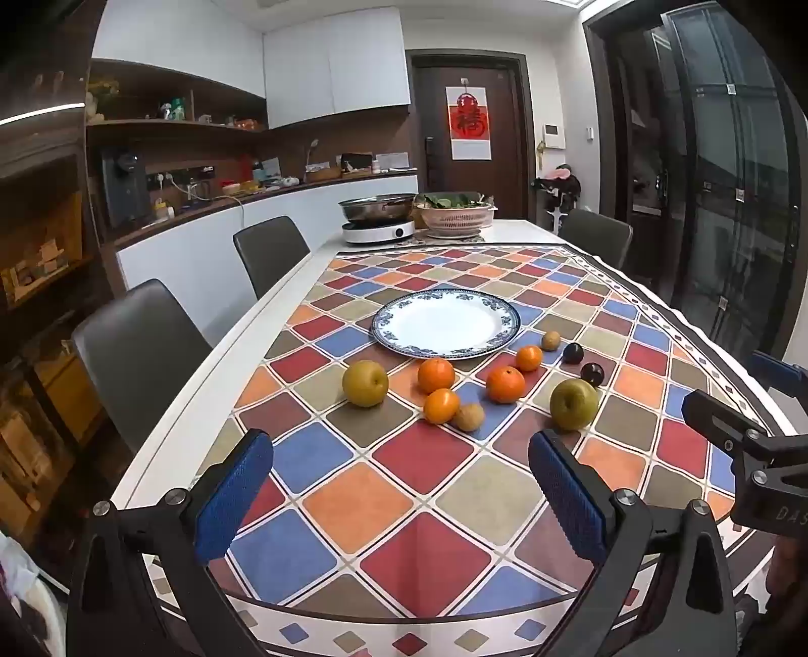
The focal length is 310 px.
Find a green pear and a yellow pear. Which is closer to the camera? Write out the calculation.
Green pear: at (573, 405), depth ~ 24.2 cm
Yellow pear: at (364, 383), depth ~ 30.0 cm
Depths: 24.2 < 30.0
Closer to the camera: green pear
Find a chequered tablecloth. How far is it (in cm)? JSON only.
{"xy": [419, 454], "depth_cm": 26.3}
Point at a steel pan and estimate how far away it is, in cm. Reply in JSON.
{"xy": [378, 209], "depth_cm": 90.0}
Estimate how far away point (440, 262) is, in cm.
74.3
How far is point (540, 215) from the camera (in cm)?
221.2
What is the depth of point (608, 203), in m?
1.575
